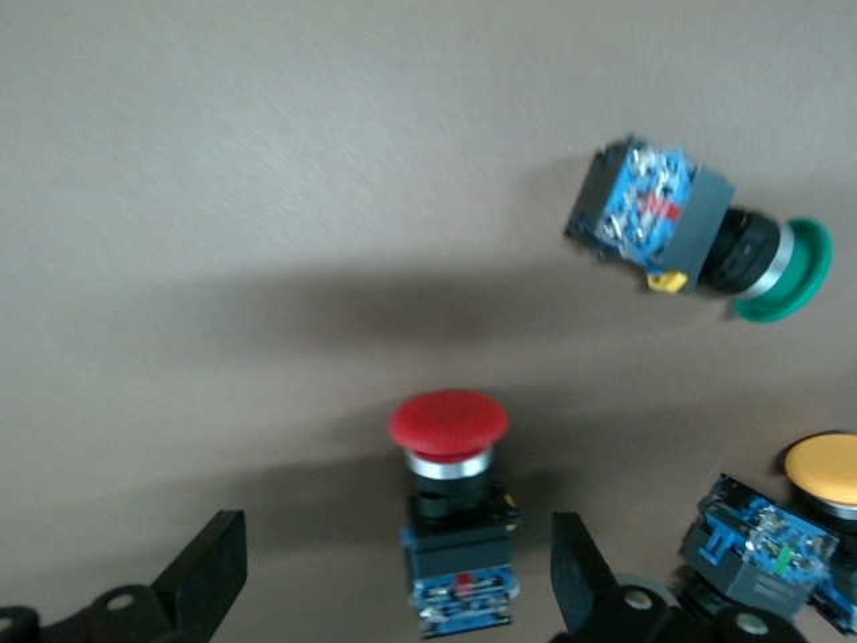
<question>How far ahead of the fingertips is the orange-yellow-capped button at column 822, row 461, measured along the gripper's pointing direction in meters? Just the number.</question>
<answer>0.038</answer>
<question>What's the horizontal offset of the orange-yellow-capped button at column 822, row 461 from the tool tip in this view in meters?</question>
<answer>right: 0.163</answer>
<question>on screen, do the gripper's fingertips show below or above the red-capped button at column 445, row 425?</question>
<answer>below</answer>
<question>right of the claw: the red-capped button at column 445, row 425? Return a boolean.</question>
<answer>true</answer>
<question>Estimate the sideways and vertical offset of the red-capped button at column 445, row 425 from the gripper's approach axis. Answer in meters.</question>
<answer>right: 0.014, then up: 0.030</answer>
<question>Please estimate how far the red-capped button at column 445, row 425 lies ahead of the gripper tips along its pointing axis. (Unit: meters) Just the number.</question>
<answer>0.007</answer>
